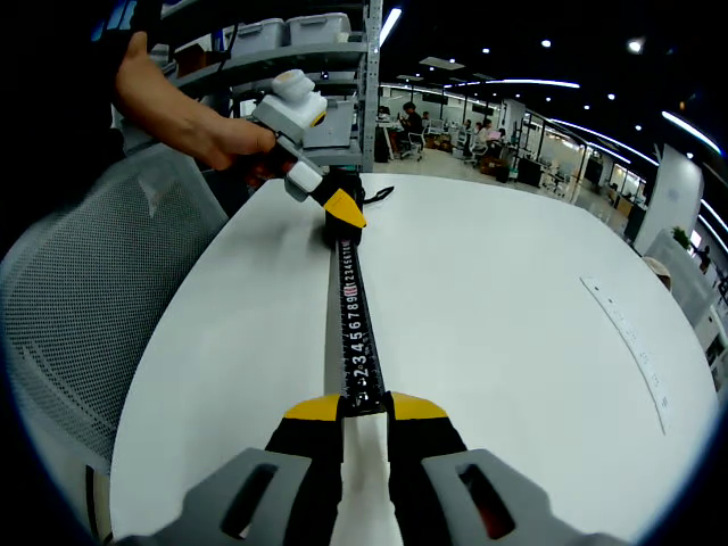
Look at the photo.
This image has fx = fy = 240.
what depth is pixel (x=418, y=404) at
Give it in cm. 9.0 cm
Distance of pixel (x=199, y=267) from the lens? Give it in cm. 26.2 cm
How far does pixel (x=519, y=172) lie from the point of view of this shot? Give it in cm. 380.6 cm
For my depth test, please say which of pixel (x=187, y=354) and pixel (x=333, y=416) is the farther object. Pixel (x=187, y=354)
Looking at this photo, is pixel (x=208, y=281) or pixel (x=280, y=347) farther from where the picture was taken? Pixel (x=208, y=281)
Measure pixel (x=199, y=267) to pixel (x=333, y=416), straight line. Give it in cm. 28.5 cm
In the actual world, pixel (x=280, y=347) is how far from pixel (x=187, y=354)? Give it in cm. 9.4 cm
